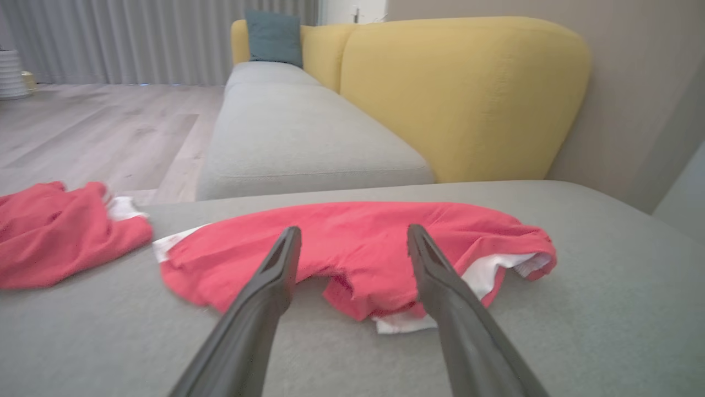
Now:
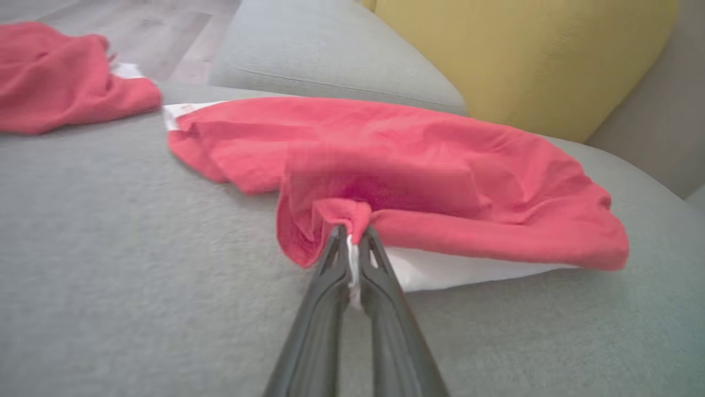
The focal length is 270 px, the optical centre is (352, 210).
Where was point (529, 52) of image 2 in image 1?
[470, 114]
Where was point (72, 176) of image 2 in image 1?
[82, 321]
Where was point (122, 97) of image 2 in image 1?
[120, 239]
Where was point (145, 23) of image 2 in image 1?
[138, 132]
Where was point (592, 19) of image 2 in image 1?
[514, 80]
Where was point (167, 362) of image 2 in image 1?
out of view
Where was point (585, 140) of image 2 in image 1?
[544, 174]
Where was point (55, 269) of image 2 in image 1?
out of view
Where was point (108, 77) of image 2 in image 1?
[107, 223]
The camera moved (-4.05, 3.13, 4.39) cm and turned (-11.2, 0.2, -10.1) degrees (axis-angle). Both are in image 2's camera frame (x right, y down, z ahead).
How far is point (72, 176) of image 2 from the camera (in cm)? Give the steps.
In image 1: (82, 321)
Lens distortion: too large to triangulate
Depth by eye ≈ 16.9 cm
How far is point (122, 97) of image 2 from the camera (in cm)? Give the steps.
In image 1: (120, 239)
Lens distortion: too large to triangulate
Depth by eye ≈ 22.1 cm
